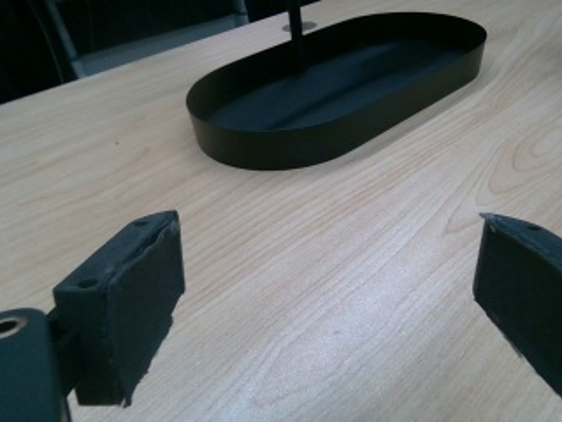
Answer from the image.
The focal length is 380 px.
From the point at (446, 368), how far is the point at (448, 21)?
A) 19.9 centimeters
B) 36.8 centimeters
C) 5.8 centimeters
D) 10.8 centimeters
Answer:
B) 36.8 centimeters
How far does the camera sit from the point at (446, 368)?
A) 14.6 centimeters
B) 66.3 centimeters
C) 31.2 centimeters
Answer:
A) 14.6 centimeters
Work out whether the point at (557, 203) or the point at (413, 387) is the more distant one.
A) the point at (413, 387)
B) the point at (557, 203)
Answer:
B) the point at (557, 203)
